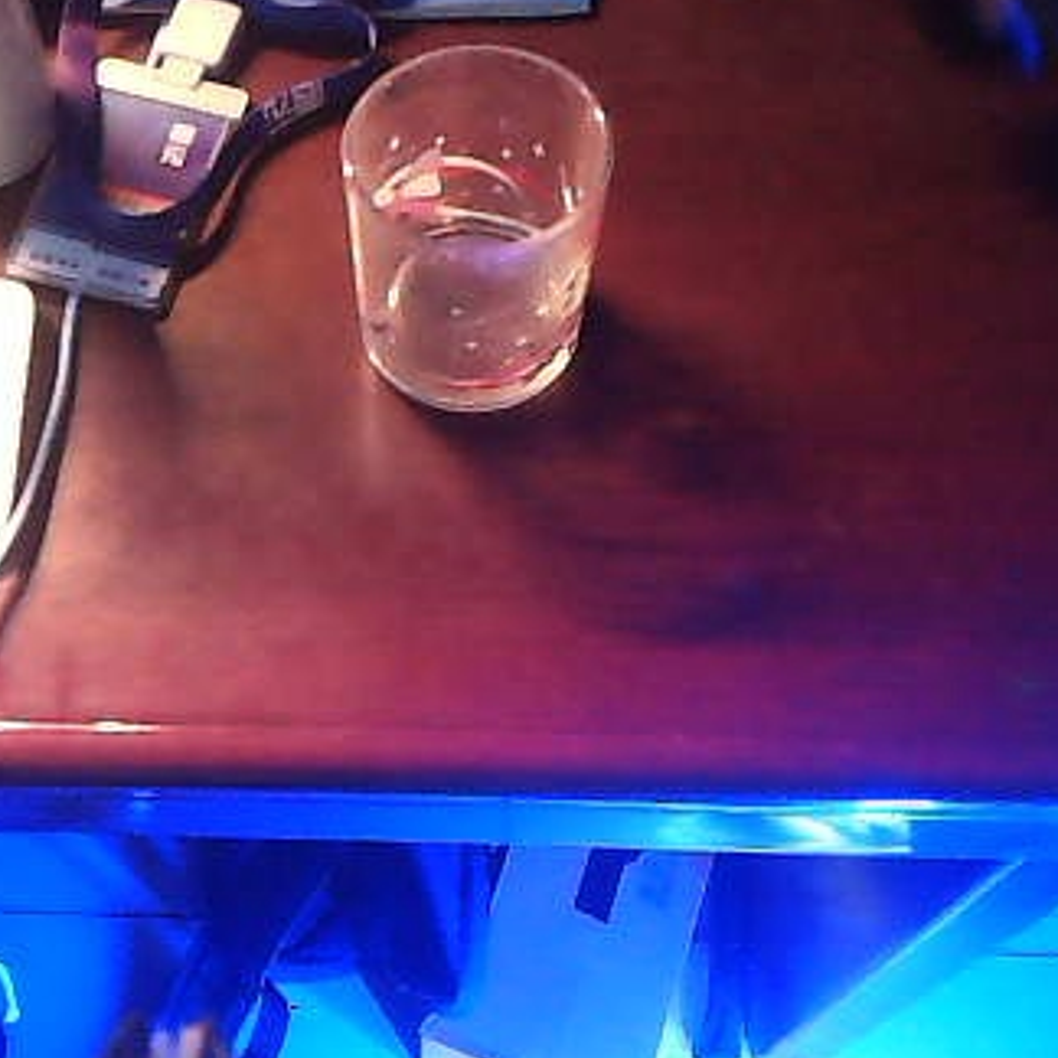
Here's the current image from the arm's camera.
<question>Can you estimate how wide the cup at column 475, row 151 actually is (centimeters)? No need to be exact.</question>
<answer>7</answer>
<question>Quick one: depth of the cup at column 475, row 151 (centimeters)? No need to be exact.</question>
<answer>47</answer>
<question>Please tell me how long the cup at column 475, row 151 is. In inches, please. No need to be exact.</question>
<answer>5</answer>
